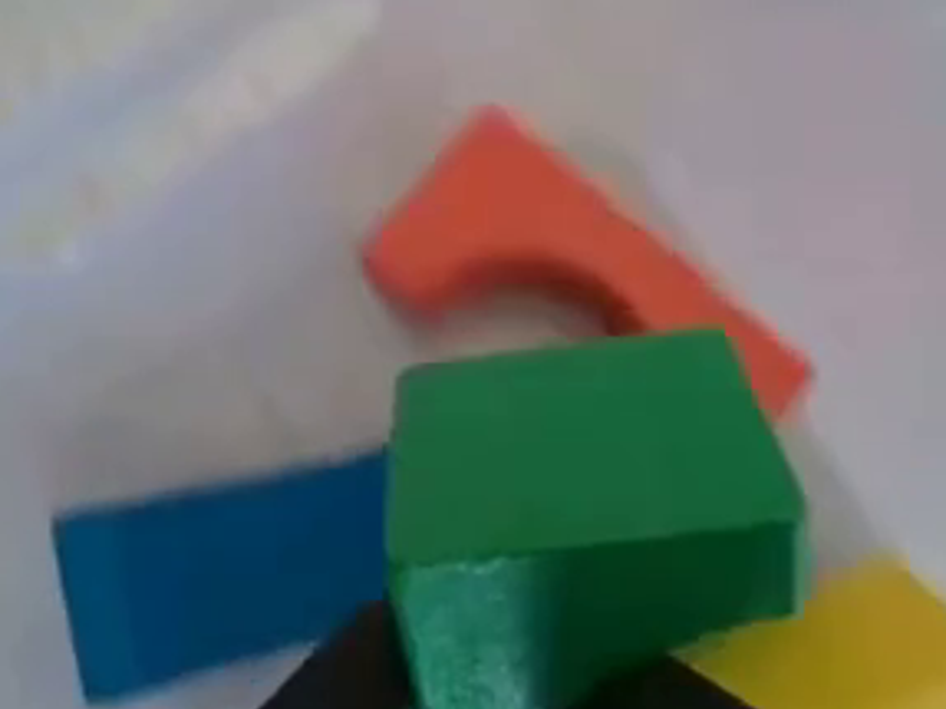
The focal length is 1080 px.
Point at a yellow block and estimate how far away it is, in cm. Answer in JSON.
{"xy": [878, 674], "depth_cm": 13.9}
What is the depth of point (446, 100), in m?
0.19
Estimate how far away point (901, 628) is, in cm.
14.2
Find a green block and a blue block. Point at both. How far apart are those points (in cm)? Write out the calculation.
Green block: pixel (598, 506), depth ≈ 8.3 cm
Blue block: pixel (219, 572), depth ≈ 16.7 cm
Difference across the image ≈ 4.4 cm
Depth difference = 16.7 − 8.3 = 8.4 cm
Straight-line distance = √(difference across the image² + depth difference²) = √(4.4² + 8.4²) = 9.5 cm
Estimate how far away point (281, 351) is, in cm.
19.1
